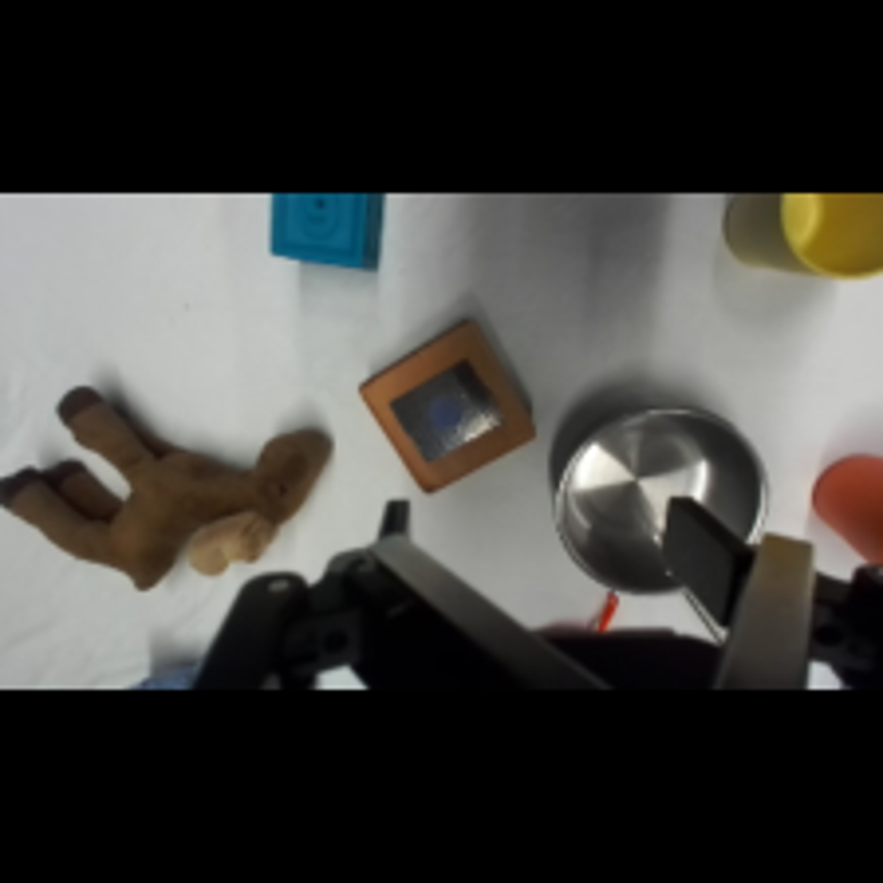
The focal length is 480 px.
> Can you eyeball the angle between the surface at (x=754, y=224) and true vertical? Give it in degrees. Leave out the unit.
8
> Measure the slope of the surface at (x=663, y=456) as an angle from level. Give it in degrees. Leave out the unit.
7
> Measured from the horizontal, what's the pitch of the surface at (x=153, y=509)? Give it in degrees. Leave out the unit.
5
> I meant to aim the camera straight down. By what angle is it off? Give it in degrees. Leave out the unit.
14
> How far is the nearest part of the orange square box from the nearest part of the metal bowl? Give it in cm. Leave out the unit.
3.6
